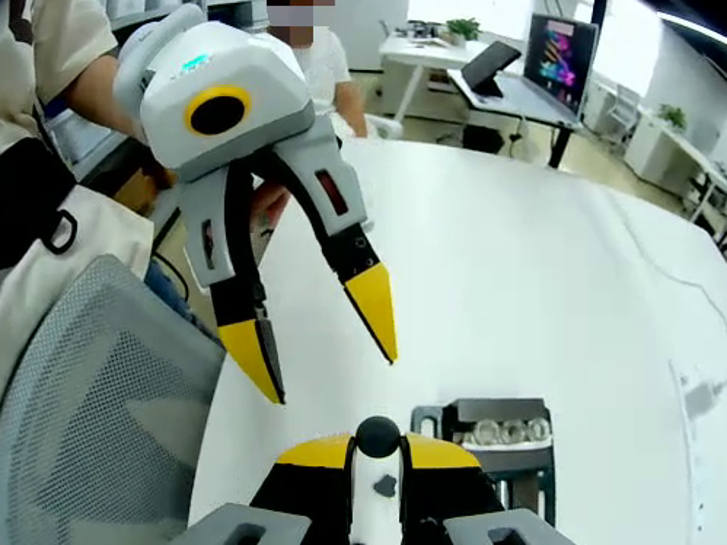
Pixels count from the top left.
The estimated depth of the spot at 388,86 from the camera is 246.8 cm.
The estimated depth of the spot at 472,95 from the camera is 55.0 cm.
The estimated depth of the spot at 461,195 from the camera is 45.7 cm.
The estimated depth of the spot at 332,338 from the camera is 29.3 cm.
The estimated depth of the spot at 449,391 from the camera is 26.0 cm.
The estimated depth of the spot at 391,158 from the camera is 52.7 cm.
